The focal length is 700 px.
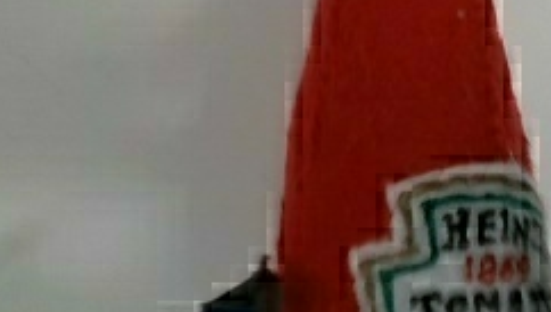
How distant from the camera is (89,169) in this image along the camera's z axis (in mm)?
203

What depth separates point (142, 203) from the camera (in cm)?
20.1

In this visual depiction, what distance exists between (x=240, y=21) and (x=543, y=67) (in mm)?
90

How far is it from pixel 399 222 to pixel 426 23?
52mm

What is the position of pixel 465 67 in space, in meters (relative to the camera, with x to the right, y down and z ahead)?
(0.047, -0.022, 0.173)

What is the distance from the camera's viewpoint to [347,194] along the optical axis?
0.165 m

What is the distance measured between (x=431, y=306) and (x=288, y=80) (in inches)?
3.20

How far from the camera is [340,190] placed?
0.545 feet

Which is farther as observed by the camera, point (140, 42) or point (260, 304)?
point (140, 42)

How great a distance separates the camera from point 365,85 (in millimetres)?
172

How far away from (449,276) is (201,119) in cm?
8.6

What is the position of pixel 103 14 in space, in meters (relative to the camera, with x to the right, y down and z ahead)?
(-0.050, -0.041, 0.207)

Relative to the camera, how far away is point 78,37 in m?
0.207

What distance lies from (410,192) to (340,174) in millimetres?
17

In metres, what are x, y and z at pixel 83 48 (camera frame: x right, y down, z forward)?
(-0.056, -0.031, 0.207)

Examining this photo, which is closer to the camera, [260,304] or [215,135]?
[260,304]

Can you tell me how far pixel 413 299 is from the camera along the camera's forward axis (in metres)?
0.154

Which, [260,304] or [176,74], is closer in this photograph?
[260,304]

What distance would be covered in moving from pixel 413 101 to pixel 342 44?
0.075 ft

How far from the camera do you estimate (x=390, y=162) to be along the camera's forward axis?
0.542 ft

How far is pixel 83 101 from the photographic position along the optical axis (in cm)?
20.5
